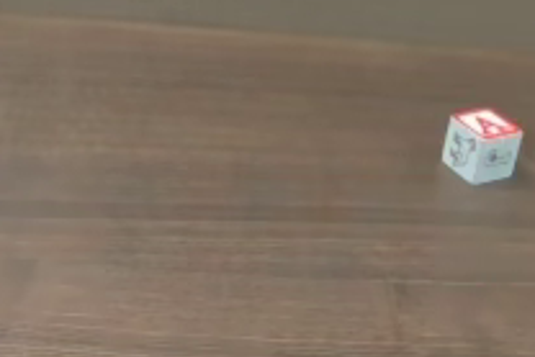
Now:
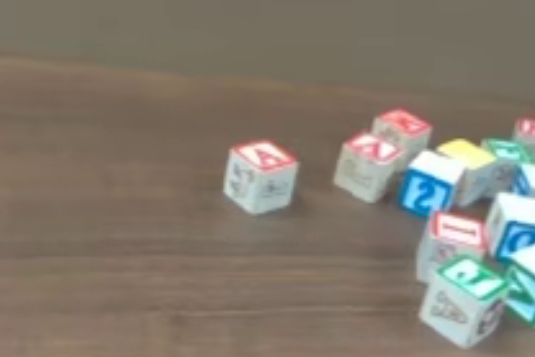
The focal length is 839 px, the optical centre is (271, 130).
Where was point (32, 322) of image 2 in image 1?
[258, 283]
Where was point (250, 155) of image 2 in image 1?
[471, 123]
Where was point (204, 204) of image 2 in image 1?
[423, 172]
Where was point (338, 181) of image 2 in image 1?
out of view
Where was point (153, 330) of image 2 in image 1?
[376, 296]
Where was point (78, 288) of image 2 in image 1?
[301, 252]
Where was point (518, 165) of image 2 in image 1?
out of view
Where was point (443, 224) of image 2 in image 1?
out of view
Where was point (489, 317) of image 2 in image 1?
out of view
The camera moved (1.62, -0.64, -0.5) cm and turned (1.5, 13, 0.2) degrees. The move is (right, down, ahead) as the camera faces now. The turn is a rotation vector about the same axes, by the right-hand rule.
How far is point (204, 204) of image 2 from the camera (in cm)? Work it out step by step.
Same point in image 1: (423, 172)
Lens distortion: small
With the camera's turn undone = (423, 172) rotated by (-1.5, -13, -0.2) degrees = (231, 193)
Shift in x = 231 - 204 = 27 px
Pixels from centre = 231 - 271 = -40 px
Depth = (focal length * move right - pixels from centre * move ahead) / shift = (839 * 1.62 - (-40) * (-0.5)) / 27 = (1359.18 - 20) / 27 = 1339.18 / 27 = 49.6 cm
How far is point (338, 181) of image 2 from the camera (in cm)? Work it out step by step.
Same point in image 1: out of view, so can't triangulate
Depth: about 53.2 cm
